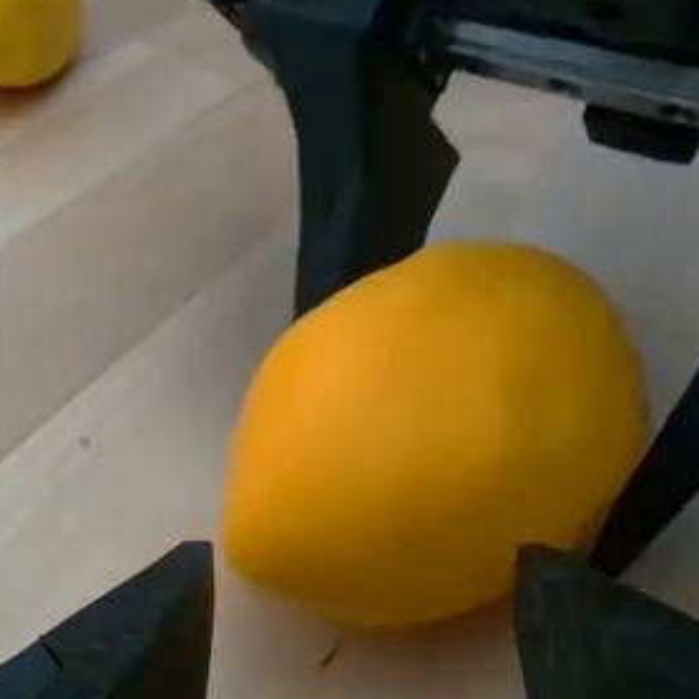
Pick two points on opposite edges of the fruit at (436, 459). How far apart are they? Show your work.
Real size ≈ 5.3 cm
Edges: (349, 287), (505, 597)
Apparent size = √((505 − 349)² + (597 − 287)²) = 347 px
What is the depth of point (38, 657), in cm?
7.2
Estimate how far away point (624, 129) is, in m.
0.150
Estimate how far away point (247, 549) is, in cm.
12.2
